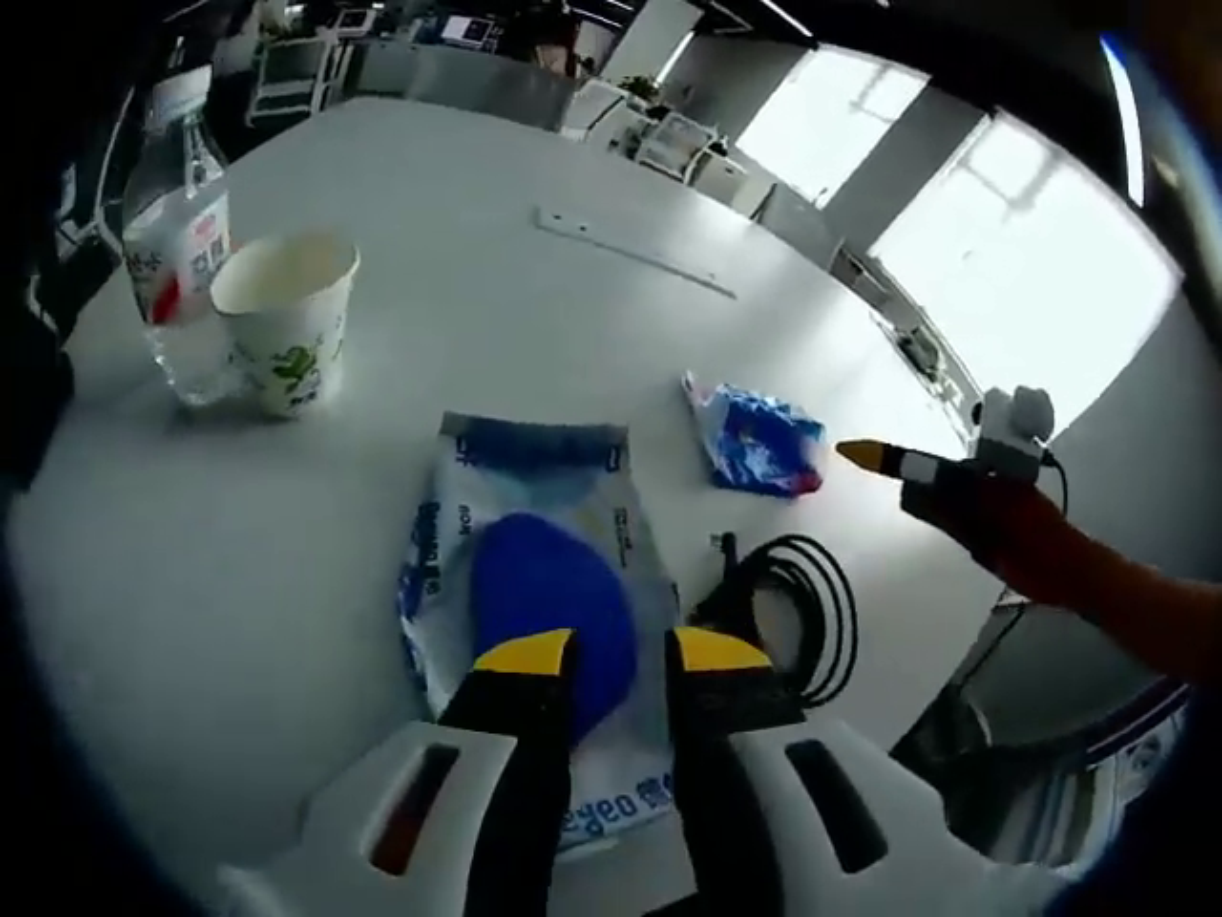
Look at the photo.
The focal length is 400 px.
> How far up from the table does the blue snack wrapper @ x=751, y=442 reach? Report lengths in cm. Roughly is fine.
3 cm
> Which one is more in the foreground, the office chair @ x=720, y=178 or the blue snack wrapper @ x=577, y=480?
the blue snack wrapper
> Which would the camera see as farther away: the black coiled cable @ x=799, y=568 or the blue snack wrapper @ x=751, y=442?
the blue snack wrapper
